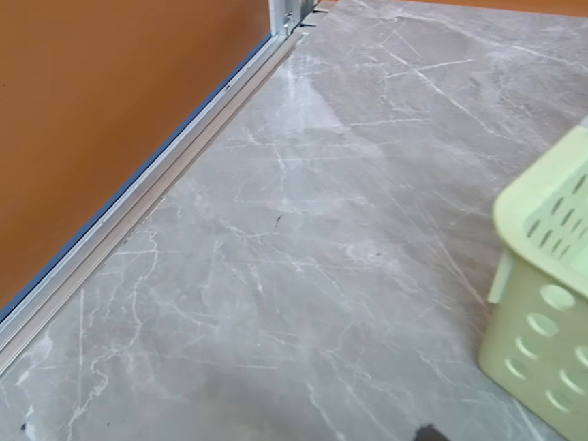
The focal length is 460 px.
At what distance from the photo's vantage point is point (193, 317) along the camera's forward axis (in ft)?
0.77

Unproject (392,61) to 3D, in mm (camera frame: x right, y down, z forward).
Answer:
(73, -120, 387)

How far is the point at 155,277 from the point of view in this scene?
25.2cm

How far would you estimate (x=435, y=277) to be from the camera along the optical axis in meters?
0.25

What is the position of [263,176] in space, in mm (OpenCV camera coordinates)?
(-23, -28, 305)

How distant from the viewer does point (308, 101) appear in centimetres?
35.8

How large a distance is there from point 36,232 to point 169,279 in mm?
109

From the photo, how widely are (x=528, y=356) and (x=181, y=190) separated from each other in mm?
200

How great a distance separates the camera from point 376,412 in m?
0.21

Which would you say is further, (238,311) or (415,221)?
(415,221)

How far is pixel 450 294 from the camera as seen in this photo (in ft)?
0.81

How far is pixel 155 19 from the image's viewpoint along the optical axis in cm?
33.3

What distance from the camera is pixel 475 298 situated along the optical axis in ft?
0.80

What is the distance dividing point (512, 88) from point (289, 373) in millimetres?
253

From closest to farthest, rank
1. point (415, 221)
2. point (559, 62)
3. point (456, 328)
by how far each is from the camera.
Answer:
point (456, 328) < point (415, 221) < point (559, 62)

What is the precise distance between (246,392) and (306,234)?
3.68 inches

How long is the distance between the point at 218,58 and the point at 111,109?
0.448ft

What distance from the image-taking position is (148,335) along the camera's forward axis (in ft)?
0.75

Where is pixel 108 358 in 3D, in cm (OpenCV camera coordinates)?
(-9.4, 6.6, 22.0)

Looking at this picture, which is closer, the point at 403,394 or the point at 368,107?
the point at 403,394

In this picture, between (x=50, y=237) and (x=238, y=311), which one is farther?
(x=50, y=237)

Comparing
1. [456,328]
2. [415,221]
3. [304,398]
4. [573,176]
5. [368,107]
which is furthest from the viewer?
[368,107]

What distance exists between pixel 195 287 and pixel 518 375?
0.480 ft
